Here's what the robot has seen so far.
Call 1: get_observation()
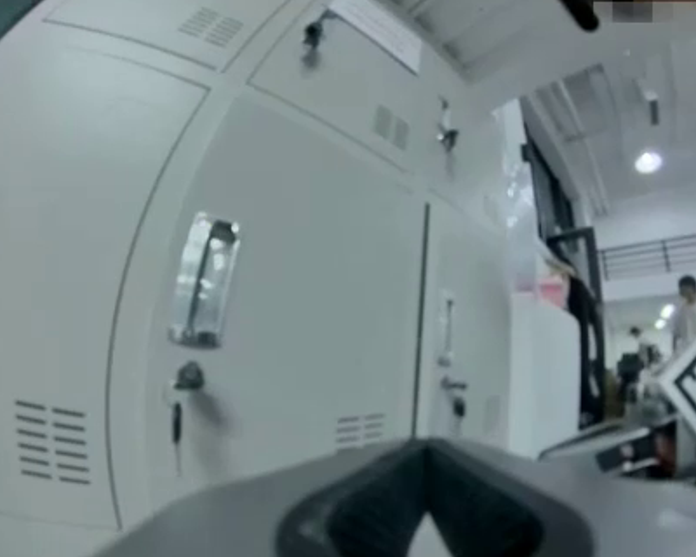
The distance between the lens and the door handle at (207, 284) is 22.1 cm.
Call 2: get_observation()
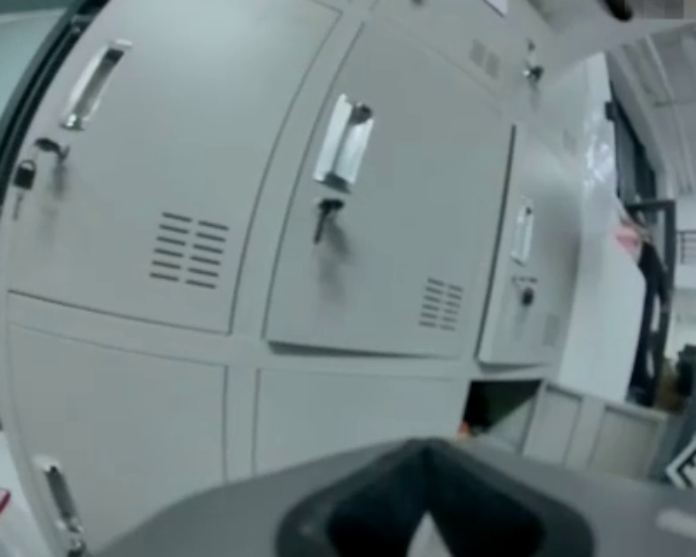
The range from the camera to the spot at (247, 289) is 25.9 cm.
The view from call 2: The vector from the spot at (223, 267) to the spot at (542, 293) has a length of 47.8 cm.
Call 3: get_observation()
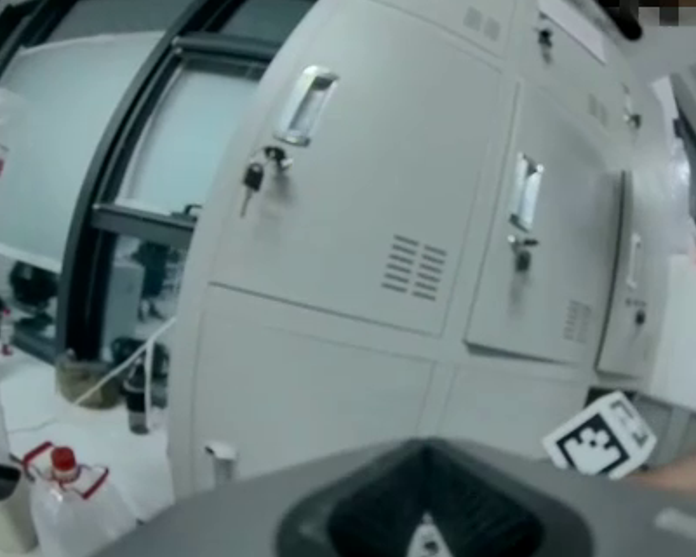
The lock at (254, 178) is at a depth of 24.2 cm.
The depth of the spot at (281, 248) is 27.5 cm.
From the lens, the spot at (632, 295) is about 30.0 cm away.
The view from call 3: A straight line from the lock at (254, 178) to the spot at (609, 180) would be 56.8 cm long.
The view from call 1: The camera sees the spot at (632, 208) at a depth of 378.7 cm.
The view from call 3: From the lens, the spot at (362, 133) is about 28.7 cm away.
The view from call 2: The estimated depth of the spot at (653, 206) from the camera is 159.6 cm.
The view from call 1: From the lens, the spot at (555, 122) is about 325.1 cm away.
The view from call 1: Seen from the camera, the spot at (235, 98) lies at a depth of 26.6 cm.
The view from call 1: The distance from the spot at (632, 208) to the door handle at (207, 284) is 767.3 cm.
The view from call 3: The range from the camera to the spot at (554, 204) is 30.2 cm.
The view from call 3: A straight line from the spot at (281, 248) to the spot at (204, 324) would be 11.0 cm long.
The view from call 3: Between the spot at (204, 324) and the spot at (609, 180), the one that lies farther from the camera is the spot at (609, 180).
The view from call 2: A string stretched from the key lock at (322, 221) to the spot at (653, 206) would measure 358.6 cm.
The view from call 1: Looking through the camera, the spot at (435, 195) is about 41.4 cm away.
